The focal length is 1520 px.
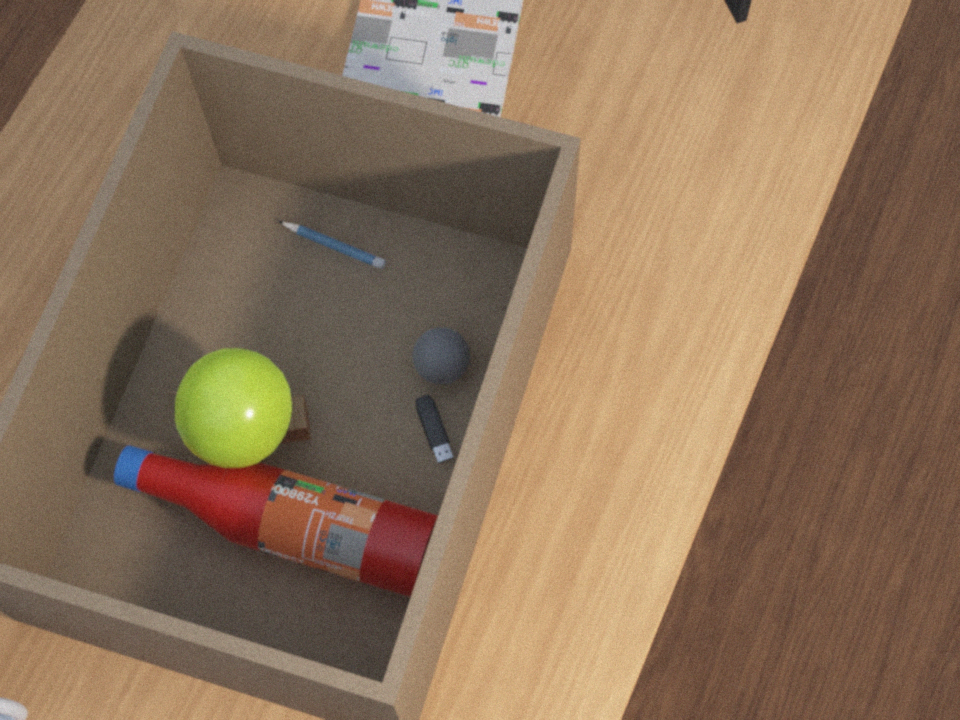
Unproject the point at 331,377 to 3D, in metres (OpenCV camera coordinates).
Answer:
(-0.112, 0.013, 1.154)

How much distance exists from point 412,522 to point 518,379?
0.13 meters

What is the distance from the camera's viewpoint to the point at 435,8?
4.167ft

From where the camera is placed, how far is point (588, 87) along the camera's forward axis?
4.101ft

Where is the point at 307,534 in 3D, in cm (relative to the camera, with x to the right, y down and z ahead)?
(-11.9, 12.0, 105.0)

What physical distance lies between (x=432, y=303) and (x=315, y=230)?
0.370 ft

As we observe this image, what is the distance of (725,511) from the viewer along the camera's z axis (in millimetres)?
2044

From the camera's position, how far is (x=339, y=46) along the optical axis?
126.9 cm

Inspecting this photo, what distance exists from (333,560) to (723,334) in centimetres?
34.7

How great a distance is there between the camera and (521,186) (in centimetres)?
110.3

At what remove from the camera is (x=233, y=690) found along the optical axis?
106.9 cm

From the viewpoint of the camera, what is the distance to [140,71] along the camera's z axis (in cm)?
126.3

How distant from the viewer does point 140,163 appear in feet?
3.47

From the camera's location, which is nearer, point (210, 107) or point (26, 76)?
point (210, 107)

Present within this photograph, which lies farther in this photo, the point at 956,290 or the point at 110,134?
the point at 956,290

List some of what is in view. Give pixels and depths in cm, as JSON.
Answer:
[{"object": "USB stick", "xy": [433, 428], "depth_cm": 112.9}, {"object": "bottle", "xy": [292, 516], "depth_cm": 105.1}]

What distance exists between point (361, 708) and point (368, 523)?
0.14m

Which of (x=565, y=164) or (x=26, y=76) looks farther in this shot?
(x=26, y=76)
